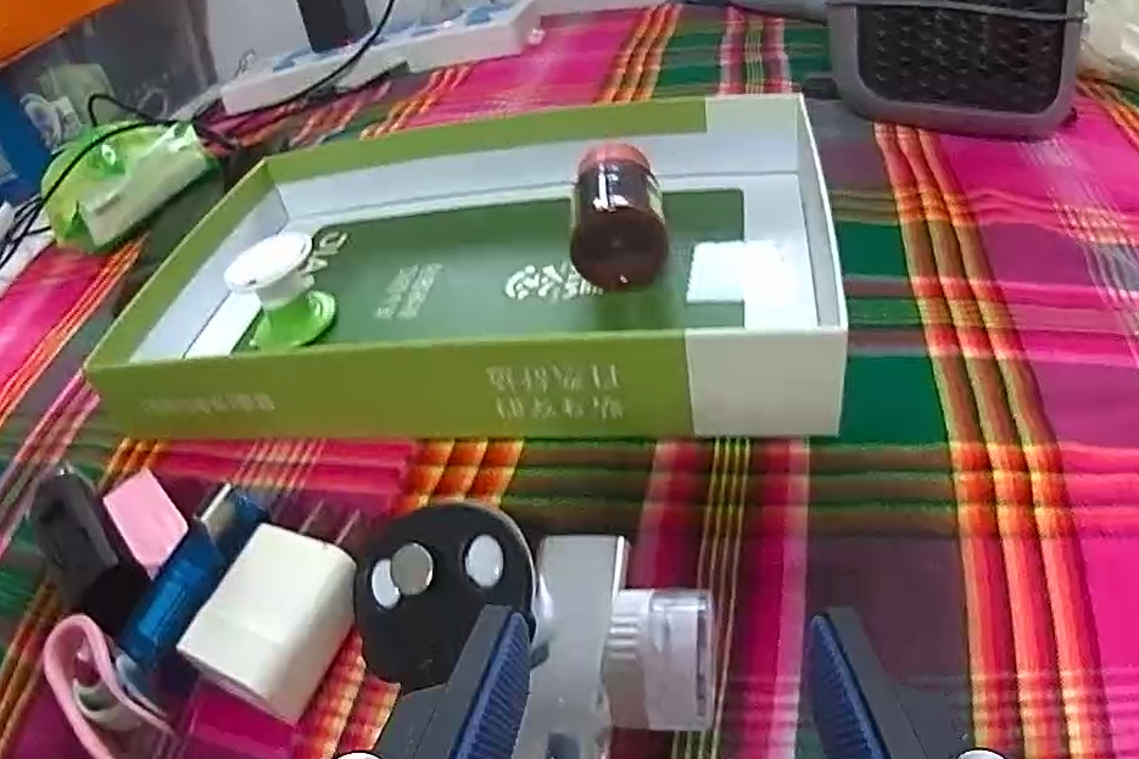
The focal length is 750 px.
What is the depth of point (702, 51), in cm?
42.4
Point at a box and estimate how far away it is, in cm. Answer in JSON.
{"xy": [467, 360], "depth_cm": 18.1}
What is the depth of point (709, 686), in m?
0.14
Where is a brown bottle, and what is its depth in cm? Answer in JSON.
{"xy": [621, 244], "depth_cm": 22.8}
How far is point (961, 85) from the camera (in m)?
0.29
